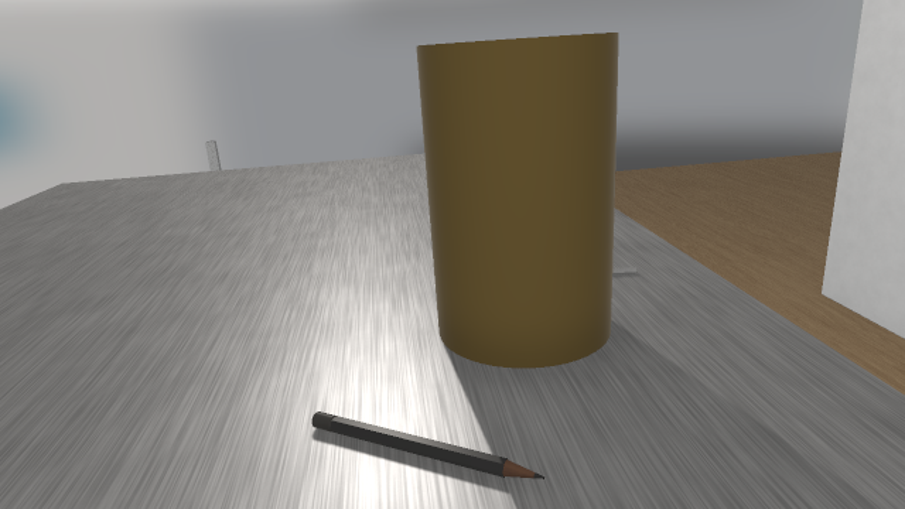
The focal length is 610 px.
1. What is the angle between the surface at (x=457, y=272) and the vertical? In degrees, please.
around 0°
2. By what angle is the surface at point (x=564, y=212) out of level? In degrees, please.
around 90°
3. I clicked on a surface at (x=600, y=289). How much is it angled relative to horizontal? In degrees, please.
around 90°
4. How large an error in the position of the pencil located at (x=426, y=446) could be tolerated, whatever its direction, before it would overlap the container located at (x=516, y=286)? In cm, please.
around 9 cm
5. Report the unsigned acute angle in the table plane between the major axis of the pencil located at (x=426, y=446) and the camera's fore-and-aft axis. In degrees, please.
around 63°
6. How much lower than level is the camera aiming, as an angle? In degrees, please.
around 19°
